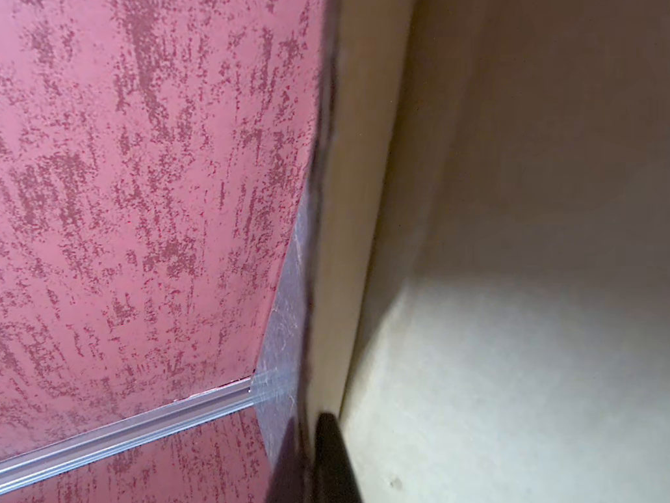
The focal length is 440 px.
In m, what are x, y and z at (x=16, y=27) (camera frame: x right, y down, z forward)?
(-0.170, -0.111, 0.209)

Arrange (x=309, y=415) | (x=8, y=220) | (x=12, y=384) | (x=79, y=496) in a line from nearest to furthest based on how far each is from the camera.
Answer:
1. (x=309, y=415)
2. (x=8, y=220)
3. (x=12, y=384)
4. (x=79, y=496)

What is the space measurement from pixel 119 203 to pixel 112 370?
31.7cm

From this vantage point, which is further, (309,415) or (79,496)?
(79,496)

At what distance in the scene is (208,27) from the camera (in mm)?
257

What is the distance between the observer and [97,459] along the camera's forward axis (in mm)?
722

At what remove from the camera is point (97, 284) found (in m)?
0.415

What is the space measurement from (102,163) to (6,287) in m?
0.154

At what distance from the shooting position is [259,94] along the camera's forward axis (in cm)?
31.6

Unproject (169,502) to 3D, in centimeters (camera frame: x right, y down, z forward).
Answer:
(-26.5, 36.3, 72.7)

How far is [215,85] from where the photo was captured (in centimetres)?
29.3

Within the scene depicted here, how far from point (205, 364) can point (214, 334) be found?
0.098 metres

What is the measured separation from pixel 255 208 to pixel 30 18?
9.71 inches

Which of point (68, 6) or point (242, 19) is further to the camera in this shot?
point (242, 19)

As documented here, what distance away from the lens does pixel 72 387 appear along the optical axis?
56.3 cm

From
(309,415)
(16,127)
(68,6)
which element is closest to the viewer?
(309,415)

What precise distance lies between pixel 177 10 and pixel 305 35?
0.297 ft

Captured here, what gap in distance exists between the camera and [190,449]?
770 mm

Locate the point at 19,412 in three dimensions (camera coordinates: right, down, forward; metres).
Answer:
(-0.404, 0.188, 0.559)

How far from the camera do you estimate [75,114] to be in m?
0.263

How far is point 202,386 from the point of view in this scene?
76.7 cm
